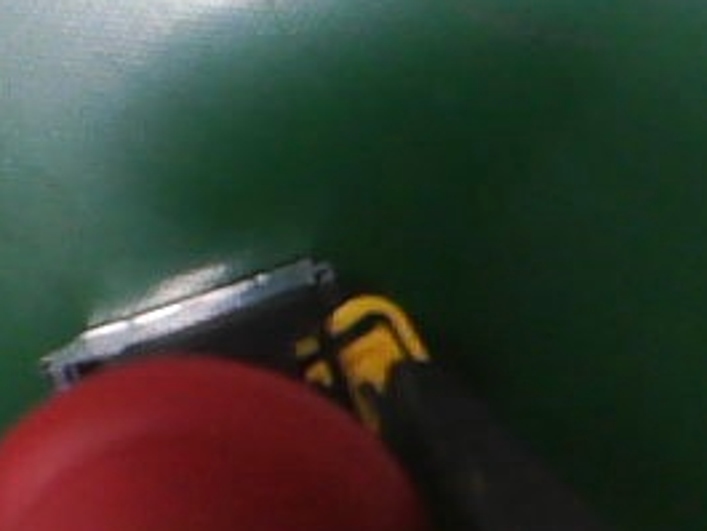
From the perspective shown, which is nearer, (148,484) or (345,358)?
(148,484)

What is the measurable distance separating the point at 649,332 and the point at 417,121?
0.039m

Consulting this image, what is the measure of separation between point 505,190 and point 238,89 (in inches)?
1.41

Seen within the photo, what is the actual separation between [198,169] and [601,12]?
5.4 centimetres

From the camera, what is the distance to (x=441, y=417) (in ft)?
0.353

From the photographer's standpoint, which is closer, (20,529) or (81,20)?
(20,529)

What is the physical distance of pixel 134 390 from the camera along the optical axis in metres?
0.096

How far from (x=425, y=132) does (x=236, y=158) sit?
24 millimetres

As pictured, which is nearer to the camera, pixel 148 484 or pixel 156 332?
pixel 148 484

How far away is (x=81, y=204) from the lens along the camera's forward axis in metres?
0.167

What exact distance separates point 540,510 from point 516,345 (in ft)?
0.258

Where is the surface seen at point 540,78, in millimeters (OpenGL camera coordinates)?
(23, 23, -167)

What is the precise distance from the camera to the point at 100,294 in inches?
6.63

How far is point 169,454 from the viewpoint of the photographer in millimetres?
93

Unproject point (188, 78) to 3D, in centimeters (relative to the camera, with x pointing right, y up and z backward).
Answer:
(-2.1, 2.4, -16.5)

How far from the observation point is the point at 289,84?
0.545 feet

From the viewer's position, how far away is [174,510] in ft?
0.302

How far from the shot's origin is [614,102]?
168 millimetres

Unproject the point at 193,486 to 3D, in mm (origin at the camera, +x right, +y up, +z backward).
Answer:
(-11, -15, -93)

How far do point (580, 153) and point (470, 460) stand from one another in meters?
0.077

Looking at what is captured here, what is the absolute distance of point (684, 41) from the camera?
167 mm
